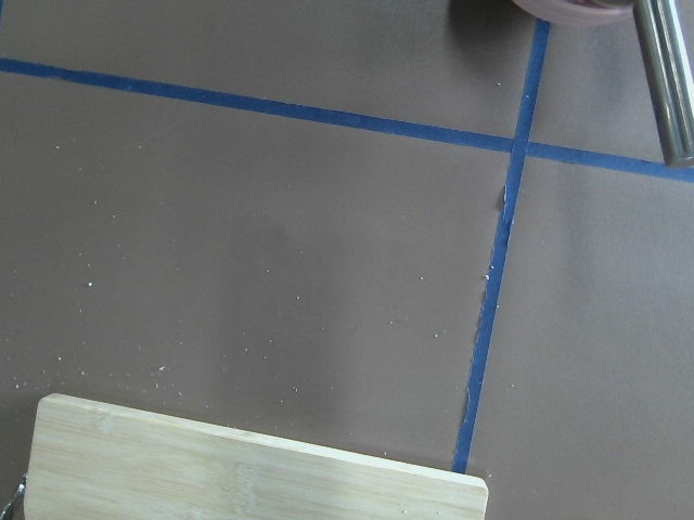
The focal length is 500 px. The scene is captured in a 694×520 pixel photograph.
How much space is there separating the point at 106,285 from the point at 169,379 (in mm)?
86

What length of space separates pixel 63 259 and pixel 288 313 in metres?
0.177

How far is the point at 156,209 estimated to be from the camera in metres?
0.375

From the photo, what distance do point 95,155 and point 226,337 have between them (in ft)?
0.552

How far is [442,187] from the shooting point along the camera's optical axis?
0.361 m

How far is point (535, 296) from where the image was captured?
0.360 meters

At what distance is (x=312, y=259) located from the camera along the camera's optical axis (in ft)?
1.210

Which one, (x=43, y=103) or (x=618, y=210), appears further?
(x=43, y=103)

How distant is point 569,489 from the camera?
0.362 m

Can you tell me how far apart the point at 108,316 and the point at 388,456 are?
0.235 meters

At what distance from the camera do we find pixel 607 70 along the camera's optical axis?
13.86 inches

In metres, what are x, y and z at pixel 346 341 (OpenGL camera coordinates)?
(-0.001, -0.061, -0.369)

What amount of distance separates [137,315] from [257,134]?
16.3cm

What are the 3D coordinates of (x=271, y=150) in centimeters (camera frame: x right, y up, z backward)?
(-5.6, 8.0, -36.8)

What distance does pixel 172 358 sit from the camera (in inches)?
14.86

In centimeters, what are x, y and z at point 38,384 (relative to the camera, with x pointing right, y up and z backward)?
(-23.8, -9.7, -38.4)

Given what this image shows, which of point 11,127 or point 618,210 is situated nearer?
point 618,210

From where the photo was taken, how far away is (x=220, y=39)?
36.8 centimetres

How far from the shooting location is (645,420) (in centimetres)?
35.8

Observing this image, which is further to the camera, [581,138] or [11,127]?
[11,127]

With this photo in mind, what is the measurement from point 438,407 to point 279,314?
0.135 m
